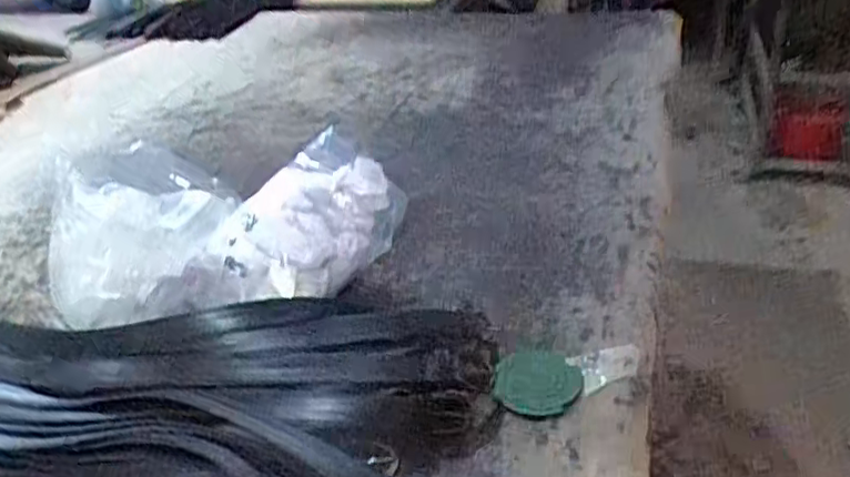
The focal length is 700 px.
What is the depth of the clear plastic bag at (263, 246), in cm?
64.0
